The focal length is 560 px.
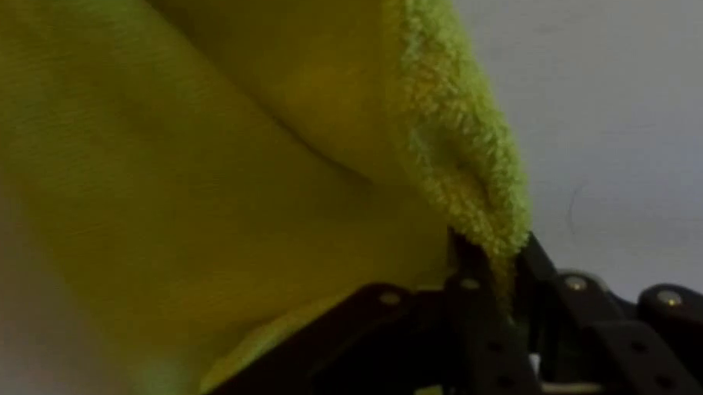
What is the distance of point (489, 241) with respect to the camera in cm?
14.3

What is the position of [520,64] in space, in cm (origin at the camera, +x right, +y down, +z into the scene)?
(6.4, -5.0, 20.8)

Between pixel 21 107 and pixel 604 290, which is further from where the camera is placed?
pixel 21 107

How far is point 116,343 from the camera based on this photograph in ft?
0.639

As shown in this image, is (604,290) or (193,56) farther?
(193,56)

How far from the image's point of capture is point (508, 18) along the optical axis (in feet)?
0.658

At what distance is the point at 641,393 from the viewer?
0.275 ft

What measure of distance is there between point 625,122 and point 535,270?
0.417 feet

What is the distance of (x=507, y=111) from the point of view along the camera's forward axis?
0.214 m

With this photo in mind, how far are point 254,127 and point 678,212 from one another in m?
0.201

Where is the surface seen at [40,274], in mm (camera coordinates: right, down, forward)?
(-101, 25, 191)

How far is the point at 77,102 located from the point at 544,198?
17.4 cm

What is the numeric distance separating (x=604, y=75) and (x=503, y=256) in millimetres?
115

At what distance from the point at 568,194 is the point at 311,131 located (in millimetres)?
122

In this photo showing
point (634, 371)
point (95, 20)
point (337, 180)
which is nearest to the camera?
point (634, 371)

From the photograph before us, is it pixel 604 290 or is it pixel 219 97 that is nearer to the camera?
pixel 604 290

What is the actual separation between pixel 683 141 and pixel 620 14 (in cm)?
7.1

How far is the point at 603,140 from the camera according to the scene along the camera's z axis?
230 millimetres

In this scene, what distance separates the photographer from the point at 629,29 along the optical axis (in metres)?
0.214

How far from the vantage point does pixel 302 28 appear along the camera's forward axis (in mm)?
165

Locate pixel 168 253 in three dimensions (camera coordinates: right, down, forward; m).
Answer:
(-0.058, 0.018, 0.183)

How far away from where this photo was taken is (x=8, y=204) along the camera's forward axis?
18.1 cm

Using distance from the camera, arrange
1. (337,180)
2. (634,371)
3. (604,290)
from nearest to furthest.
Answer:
(634,371)
(604,290)
(337,180)
